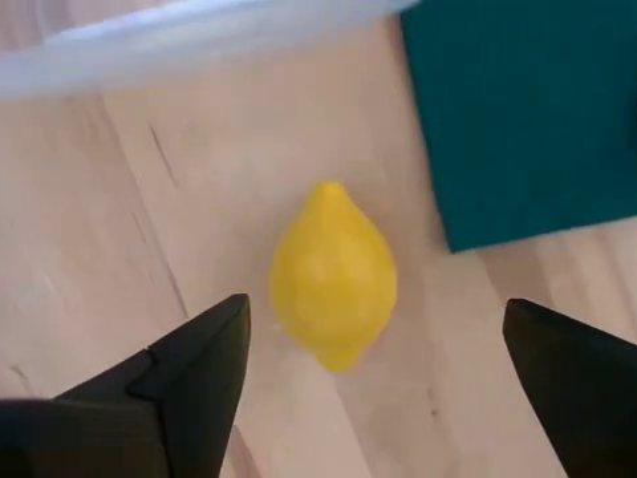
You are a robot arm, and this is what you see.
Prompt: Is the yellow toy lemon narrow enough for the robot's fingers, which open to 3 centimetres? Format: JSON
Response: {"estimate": false}

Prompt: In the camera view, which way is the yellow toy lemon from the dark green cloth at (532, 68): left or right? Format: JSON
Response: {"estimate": "left"}

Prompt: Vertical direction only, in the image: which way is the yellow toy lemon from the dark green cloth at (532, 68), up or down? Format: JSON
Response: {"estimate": "down"}

